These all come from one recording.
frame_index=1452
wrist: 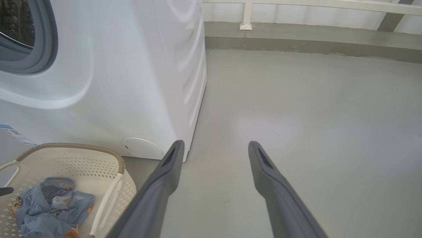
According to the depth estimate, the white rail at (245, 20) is 85.4 cm from the camera.
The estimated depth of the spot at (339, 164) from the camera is 43.1 cm.
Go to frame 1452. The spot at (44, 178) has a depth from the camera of 38.8 cm.
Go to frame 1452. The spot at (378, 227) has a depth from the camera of 32.6 cm.
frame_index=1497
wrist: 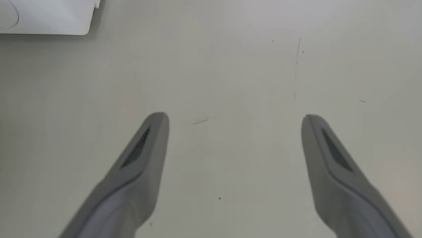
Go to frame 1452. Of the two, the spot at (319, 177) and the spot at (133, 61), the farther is the spot at (319, 177).
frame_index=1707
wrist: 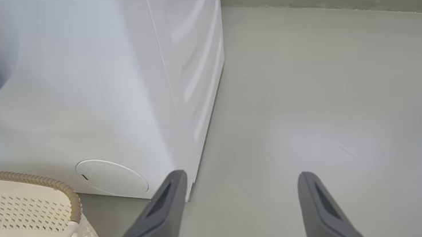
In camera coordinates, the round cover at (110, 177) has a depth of 41.5 cm.
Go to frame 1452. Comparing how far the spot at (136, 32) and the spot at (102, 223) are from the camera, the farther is the spot at (102, 223).
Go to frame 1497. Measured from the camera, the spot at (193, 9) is 37.9 cm away.
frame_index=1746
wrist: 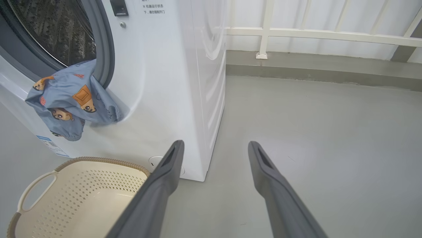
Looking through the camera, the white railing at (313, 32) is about 84.3 cm away.
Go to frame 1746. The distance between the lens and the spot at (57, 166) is 56.8 cm.
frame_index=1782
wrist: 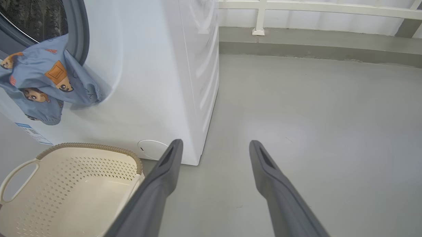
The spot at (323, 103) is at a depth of 62.8 cm.
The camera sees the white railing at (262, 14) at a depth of 84.4 cm.
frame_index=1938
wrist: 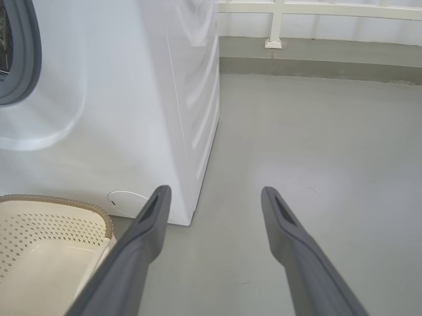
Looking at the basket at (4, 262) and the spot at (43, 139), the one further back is the basket at (4, 262).
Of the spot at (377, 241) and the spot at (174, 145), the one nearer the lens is the spot at (174, 145).
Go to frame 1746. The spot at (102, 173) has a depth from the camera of 44.0 cm.
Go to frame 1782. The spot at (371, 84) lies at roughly 69.0 cm from the camera.
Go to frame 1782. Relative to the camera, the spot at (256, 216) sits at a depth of 38.3 cm.
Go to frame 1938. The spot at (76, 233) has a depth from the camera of 44.1 cm.
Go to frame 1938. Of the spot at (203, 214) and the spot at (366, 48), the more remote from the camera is the spot at (366, 48).
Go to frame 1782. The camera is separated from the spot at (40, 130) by 47.1 cm.
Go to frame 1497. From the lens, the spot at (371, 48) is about 35.1 cm away.
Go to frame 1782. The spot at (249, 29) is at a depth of 99.1 cm.
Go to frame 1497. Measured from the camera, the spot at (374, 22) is 36.3 cm away.
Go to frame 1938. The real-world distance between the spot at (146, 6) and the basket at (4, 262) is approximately 53.2 cm.
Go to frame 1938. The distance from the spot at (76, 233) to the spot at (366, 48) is 119.2 cm.
